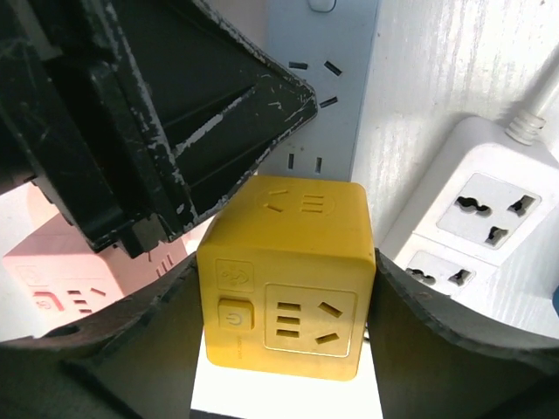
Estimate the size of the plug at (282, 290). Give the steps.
Real size ≈ 7.7 cm
Opposite edges: (274, 372), (294, 178)
Size in the image = √((294 − 274)² + (372 − 178)²) = 195 px
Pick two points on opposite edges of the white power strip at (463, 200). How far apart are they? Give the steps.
Real size ≈ 5.5 cm
Opposite edges: (425, 175), (523, 240)
Size in the image = √((523 − 425)² + (240 − 175)²) = 118 px
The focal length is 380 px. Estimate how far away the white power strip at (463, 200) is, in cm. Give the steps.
Depth = focal length × real size ÷ size in the image = 380 × 5.5 ÷ 118 = 17.7 cm
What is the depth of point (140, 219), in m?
0.092
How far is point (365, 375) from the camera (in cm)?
30.6
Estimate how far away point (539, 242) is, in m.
0.210
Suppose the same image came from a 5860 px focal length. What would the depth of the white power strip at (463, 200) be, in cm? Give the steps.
Depth = focal length × real size ÷ size in the image = 5860 × 5.5 ÷ 118 = 273.1 cm
